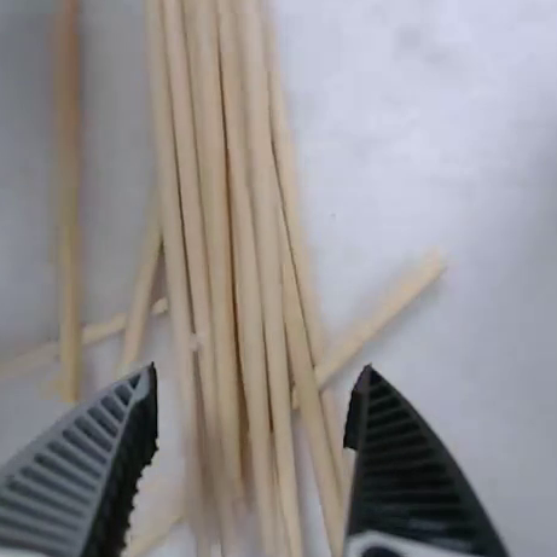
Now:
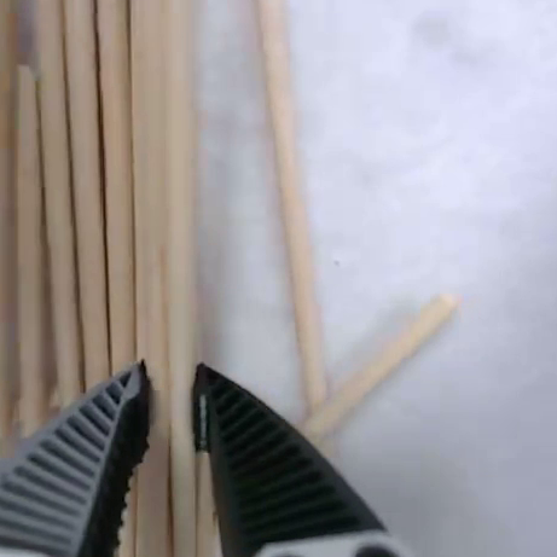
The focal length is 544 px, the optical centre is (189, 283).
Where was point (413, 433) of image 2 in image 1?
[403, 381]
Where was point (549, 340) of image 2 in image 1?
[521, 301]
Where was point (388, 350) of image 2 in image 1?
[383, 306]
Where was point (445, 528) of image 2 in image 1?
hidden
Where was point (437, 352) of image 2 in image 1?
[425, 309]
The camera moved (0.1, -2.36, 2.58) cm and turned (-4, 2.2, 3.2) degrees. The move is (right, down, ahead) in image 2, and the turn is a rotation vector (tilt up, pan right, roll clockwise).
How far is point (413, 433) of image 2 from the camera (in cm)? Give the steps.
Same point in image 1: (403, 381)
Lens distortion: small
Without the rotation = (403, 381) rotated by (4, -2.2, -3.2) degrees = (381, 330)
Disparity in y = 330 - 433 = -103 px
Pixels from centre = 330 - 283 = 47 px
Depth = (focal length * move down - pixels from centre * move ahead) / disparity = (544 * (-2.36) - 47 * 2.58) / (-103) = (-1283.84 - 121.26) / (-103) = -1405.1 / (-103) = 13.6 cm
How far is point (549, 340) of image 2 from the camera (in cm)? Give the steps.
Same point in image 1: (521, 301)
Lens distortion: small
Without the rotation = (521, 301) rotated by (4, -2.2, -3.2) degrees = (493, 245)
Disparity in y = 245 - 340 = -95 px
Pixels from centre = 245 - 283 = -38 px
Depth = (focal length * move down - pixels from centre * move ahead) / disparity = (544 * (-2.36) - (-38) * 2.58) / (-95) = (-1283.84 - (-98.04)) / (-95) = -1185.8 / (-95) = 12.5 cm
